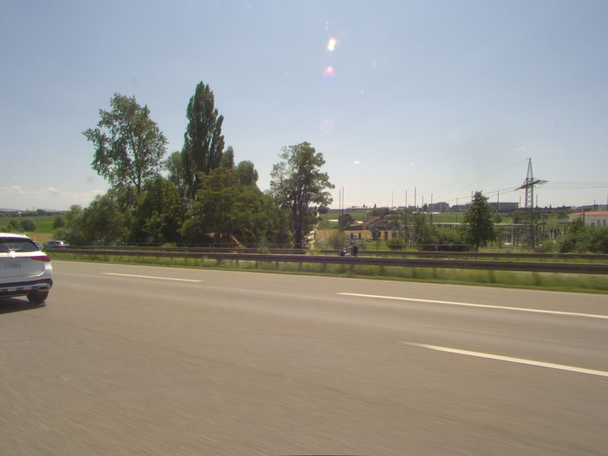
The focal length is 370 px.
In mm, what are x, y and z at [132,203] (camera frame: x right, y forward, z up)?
(-29881, 66787, 4133)

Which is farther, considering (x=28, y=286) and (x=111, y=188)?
(x=111, y=188)

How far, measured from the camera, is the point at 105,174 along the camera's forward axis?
230ft

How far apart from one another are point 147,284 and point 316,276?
6.39 m

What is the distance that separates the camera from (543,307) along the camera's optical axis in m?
8.25

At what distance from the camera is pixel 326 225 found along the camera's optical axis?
210 feet

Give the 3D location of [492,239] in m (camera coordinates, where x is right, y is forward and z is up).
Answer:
(39.46, 76.53, -2.36)

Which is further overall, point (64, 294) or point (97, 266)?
point (97, 266)

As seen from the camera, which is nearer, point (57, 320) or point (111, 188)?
point (57, 320)

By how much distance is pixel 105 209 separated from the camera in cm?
6959

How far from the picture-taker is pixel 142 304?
8.82 metres

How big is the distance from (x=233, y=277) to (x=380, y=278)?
233 inches

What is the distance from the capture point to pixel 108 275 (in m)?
16.3

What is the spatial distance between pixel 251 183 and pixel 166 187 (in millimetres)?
20557

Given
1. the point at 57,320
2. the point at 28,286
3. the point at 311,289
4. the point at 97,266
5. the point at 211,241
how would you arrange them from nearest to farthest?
1. the point at 28,286
2. the point at 57,320
3. the point at 311,289
4. the point at 97,266
5. the point at 211,241

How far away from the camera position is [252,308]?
8.34 meters

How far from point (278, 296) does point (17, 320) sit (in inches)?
214

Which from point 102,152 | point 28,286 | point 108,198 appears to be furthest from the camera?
point 108,198

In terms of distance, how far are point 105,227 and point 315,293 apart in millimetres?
76176

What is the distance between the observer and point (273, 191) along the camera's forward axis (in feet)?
192

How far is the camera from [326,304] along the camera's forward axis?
28.2 ft

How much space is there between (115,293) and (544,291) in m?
12.5

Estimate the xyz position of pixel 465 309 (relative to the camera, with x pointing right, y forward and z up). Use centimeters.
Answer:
(358, 809, -173)
